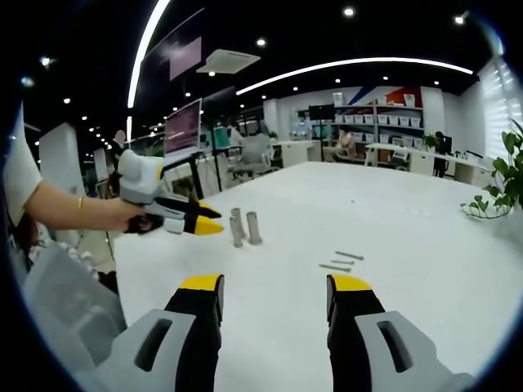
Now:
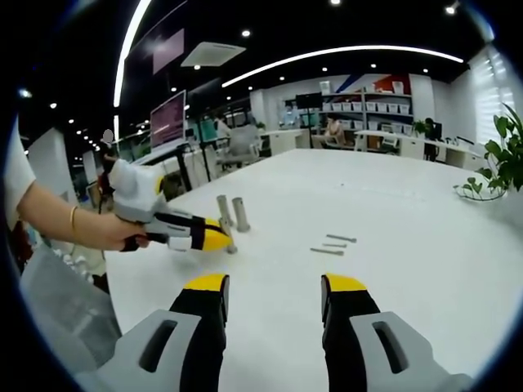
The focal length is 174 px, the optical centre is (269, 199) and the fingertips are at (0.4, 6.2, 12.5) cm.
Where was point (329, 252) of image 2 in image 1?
[337, 268]
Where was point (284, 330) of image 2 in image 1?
[289, 338]
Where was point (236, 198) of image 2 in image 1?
[250, 213]
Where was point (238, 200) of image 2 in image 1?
[252, 214]
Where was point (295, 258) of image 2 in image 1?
[303, 272]
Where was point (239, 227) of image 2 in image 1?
[251, 240]
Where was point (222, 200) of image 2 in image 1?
[236, 213]
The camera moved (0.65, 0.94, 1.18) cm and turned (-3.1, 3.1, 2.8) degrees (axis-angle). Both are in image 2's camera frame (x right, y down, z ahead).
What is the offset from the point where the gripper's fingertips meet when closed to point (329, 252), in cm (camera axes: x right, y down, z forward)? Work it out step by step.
In image 1: (337, 268)
Lens distortion: too large to triangulate
Depth ~ 24.5 cm
Right of the camera ~ 9.1 cm
Down from the camera ~ 8.0 cm
Offset = (right, down, depth) - fingertips = (9.1, 8.0, 24.5) - (0.4, 6.2, 12.5) = (8.7, 1.8, 12.0) cm
If I closed now, would that point be between the fingertips? no
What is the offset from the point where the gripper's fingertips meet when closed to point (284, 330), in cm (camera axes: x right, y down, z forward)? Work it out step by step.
In image 1: (289, 338)
Lens distortion: too large to triangulate
Depth ~ 14.3 cm
Right of the camera ~ 1.6 cm
Down from the camera ~ 13.6 cm
Offset = (right, down, depth) - fingertips = (1.6, 13.6, 14.3) - (0.4, 6.2, 12.5) = (1.2, 7.4, 1.8) cm
If I closed now, would that point be between the fingertips? no
